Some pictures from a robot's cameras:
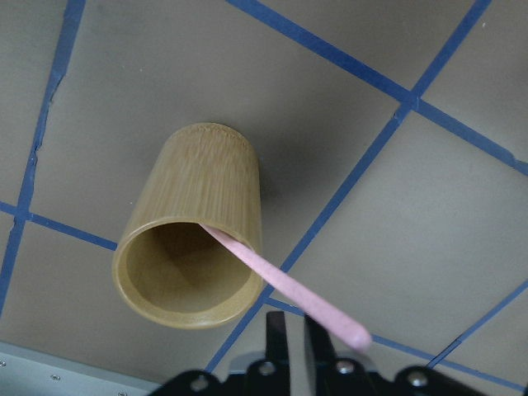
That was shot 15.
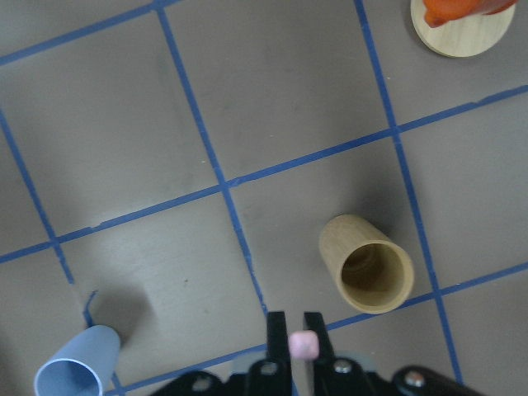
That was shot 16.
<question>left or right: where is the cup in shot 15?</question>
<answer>left</answer>
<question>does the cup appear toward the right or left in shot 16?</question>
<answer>right</answer>
